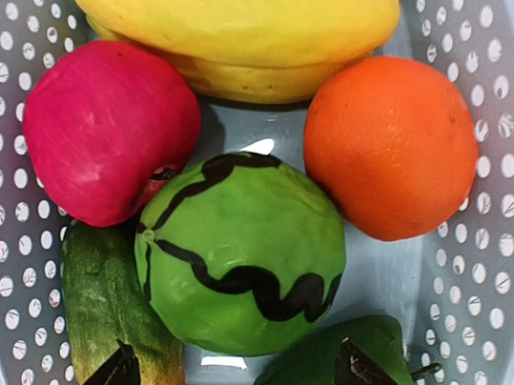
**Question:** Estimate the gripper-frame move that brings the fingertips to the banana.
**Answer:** Right by 0.2 centimetres, up by 9.8 centimetres and forward by 5.3 centimetres.

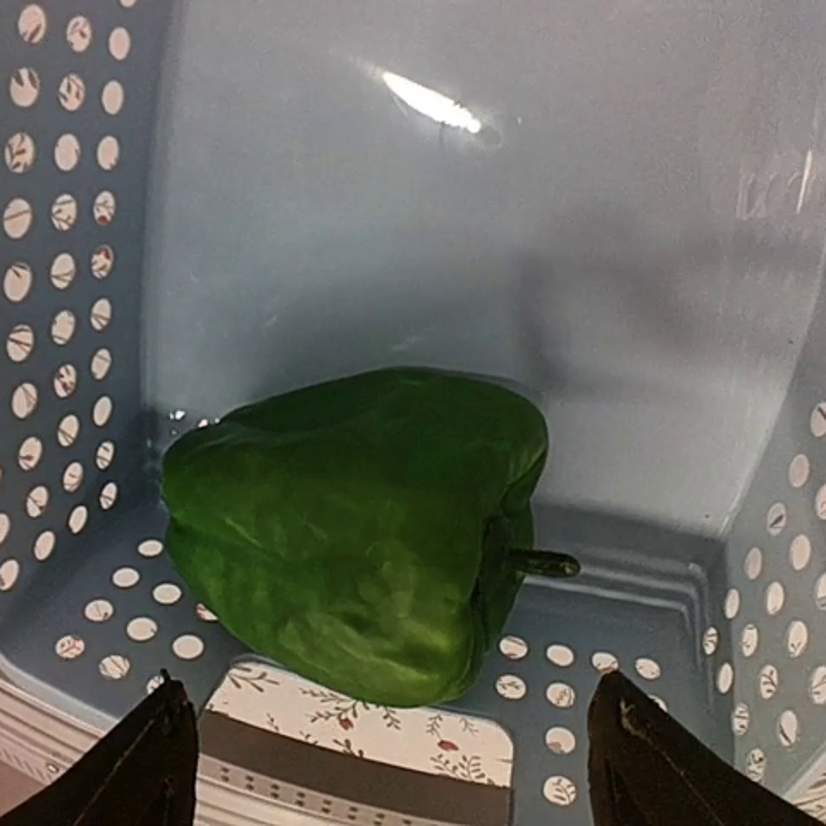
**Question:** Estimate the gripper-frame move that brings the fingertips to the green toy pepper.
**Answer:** Left by 0.4 centimetres, up by 1.9 centimetres and forward by 3.1 centimetres.

